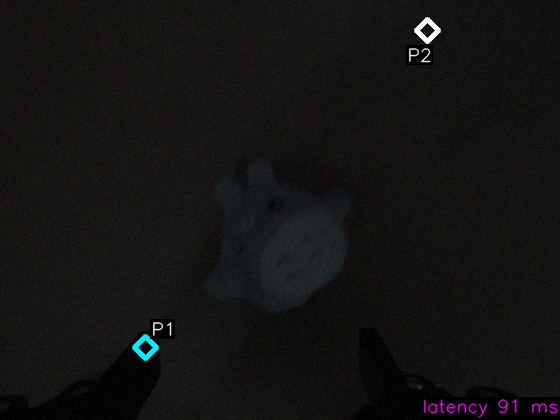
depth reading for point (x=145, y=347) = 133 mm
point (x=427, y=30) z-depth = 222 mm
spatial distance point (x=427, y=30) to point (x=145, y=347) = 246 mm
